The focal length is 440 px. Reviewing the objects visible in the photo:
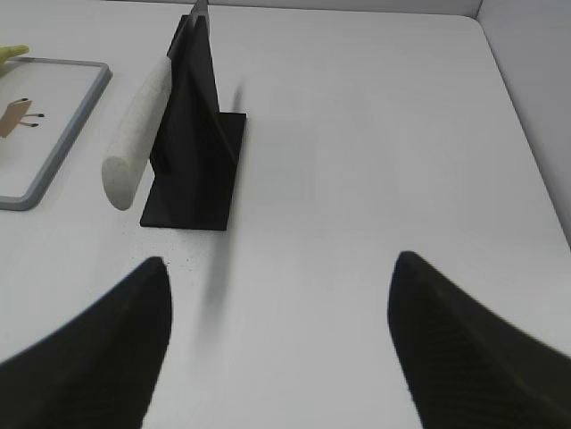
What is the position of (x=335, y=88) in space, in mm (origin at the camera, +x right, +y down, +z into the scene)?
(57, -130, 522)

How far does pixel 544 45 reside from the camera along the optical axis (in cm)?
46.4

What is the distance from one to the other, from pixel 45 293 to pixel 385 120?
0.370m

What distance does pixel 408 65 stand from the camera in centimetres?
55.0

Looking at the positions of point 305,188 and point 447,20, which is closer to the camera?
point 305,188

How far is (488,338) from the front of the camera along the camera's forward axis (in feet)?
0.256

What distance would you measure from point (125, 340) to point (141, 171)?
0.195 m

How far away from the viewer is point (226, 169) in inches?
17.11

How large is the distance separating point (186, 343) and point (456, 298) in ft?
0.917

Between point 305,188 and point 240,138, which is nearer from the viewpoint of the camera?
point 305,188

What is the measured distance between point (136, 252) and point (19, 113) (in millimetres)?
242

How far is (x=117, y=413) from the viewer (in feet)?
0.279

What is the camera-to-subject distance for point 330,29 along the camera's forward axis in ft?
1.970

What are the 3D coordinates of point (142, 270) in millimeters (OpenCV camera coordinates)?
(-35, 18, 107)

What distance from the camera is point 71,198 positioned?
1.377 ft

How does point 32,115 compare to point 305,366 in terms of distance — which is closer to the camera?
point 305,366

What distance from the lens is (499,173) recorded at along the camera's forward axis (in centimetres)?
43.9
